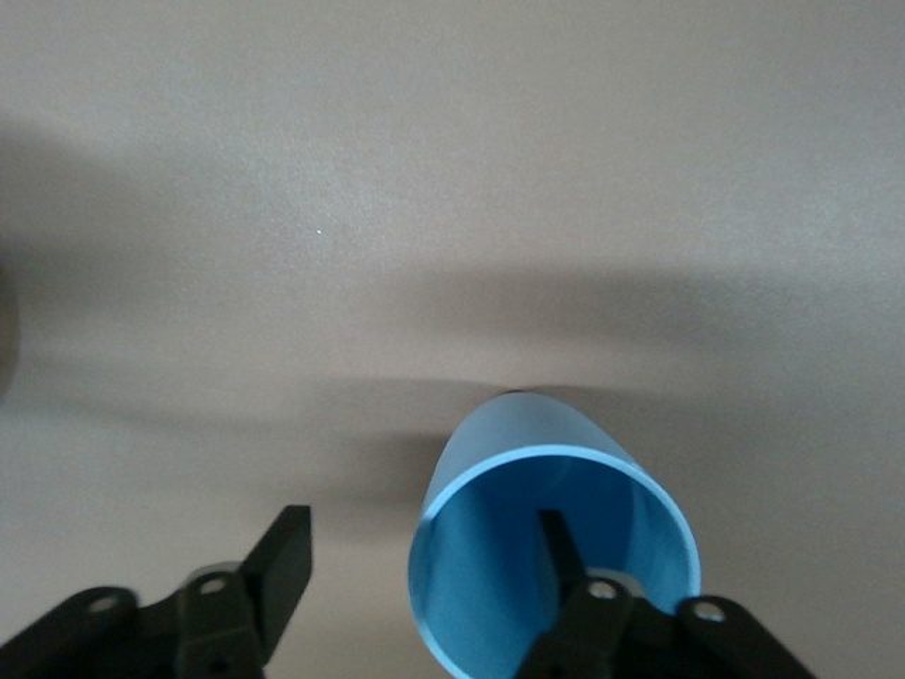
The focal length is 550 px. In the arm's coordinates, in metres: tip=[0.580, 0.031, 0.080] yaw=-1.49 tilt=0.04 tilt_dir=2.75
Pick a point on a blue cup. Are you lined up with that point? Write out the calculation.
Blue cup: at (488, 566)
Going straight down, the gripper lands at: (422, 552)
Gap right in the picture ≈ 0.020 m
Gap up in the picture ≈ -0.025 m
Picture right, in the arm's axes = (cos(yaw), sin(yaw)) = (cos(-1.49), sin(-1.49)) = (0.081, -0.997)
Picture up, in the arm's axes = (-sin(yaw), cos(yaw)) = (0.997, 0.081)
Move = gap right × picture right + gap up × picture up = 0.020 × (0.081, -0.997) + (-0.025) × (0.997, 0.081) = (-0.023, -0.022) m
Target = tip + move = (0.580, 0.031) + (-0.023, -0.022) = (0.557, 0.009) m
Distance to move = √((-0.023)² + (-0.022)²) = 0.032 m
Lined up (within 0.02 m)? 0.032 ≥ 0.02, so no
